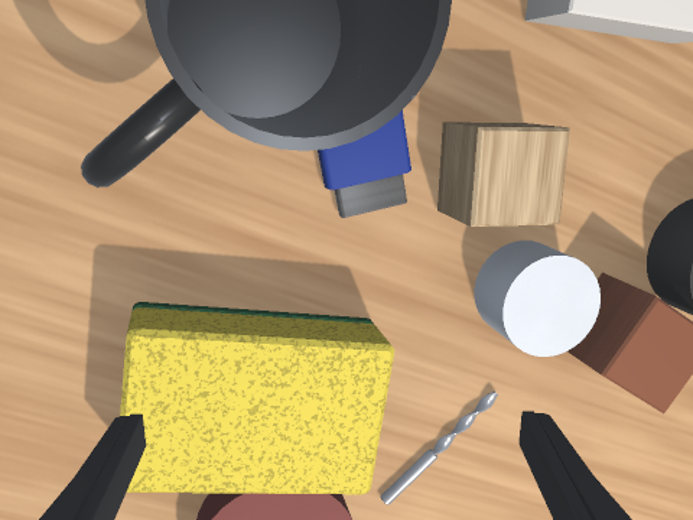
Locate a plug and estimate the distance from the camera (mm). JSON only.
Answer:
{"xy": [368, 169], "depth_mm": 253}

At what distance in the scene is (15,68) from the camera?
225 mm

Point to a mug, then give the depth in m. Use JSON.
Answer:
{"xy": [279, 72], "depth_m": 0.242}

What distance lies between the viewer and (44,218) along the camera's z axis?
0.784 ft

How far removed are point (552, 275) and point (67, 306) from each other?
18.6cm

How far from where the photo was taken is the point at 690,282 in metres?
0.28

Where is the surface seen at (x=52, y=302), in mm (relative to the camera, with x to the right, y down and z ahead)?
(-110, 16, 247)

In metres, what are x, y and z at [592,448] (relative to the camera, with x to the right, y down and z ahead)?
(0.117, 0.090, 0.323)

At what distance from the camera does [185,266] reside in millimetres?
255

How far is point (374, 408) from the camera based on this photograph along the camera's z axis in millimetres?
253

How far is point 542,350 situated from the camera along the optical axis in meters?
0.27

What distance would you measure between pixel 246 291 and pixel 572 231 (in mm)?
142

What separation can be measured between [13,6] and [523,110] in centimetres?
19.2

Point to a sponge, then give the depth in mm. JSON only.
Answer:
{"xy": [254, 399], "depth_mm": 240}

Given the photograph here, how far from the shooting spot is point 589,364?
27.6 cm

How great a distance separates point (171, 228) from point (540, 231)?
15.3cm

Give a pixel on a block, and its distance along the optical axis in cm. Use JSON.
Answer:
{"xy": [503, 174], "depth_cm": 23.9}

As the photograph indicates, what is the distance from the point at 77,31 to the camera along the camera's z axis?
226 mm

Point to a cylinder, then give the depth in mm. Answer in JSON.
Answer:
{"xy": [537, 298], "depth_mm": 264}
